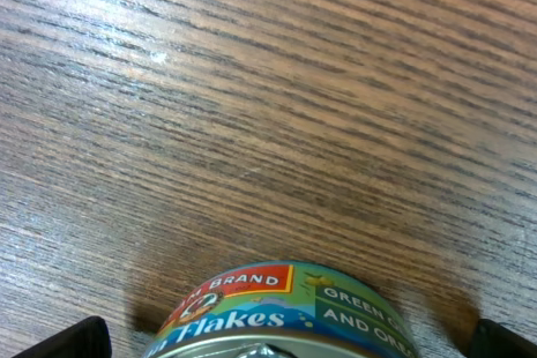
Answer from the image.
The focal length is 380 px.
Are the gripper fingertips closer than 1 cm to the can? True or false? False
